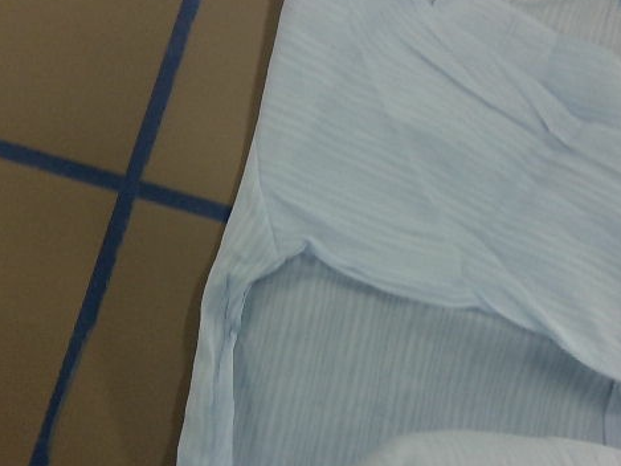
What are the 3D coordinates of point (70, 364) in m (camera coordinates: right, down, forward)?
(-0.124, 0.068, 0.320)

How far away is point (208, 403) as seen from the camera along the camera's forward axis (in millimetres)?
323

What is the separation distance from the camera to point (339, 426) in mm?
332

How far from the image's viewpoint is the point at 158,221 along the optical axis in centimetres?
33.8

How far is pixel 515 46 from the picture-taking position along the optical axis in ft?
1.262

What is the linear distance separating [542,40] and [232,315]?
259mm

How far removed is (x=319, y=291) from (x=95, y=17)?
0.202 meters

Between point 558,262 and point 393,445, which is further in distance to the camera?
point 558,262

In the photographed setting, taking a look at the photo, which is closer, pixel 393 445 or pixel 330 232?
pixel 393 445

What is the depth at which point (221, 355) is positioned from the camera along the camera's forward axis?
0.327m

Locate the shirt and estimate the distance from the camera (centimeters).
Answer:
(486, 236), 36.2 centimeters

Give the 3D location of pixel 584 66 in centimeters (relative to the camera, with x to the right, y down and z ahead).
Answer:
(17.4, -10.6, 38.9)

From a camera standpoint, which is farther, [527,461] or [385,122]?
[385,122]

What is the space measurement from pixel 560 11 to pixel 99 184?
0.305m

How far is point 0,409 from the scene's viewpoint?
1.024 feet

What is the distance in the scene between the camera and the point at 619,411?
0.355 m

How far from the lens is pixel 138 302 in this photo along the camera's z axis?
32.9 centimetres

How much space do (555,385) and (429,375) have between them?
0.074 m
